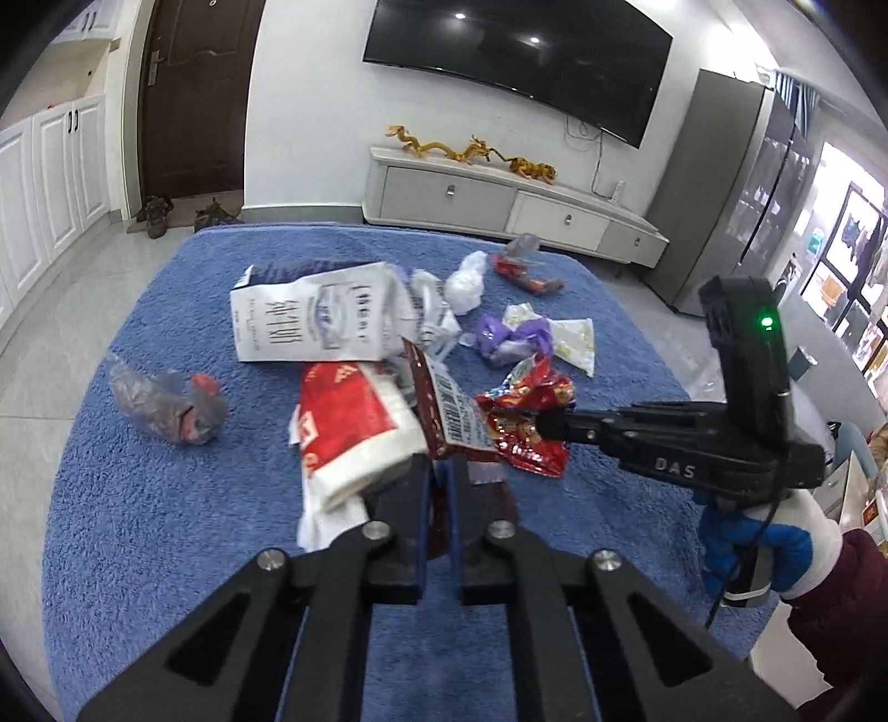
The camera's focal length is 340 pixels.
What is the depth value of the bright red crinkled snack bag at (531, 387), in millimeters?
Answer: about 197 mm
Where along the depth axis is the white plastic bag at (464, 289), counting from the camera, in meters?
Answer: about 0.310 m
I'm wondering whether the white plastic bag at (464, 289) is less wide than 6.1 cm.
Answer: yep
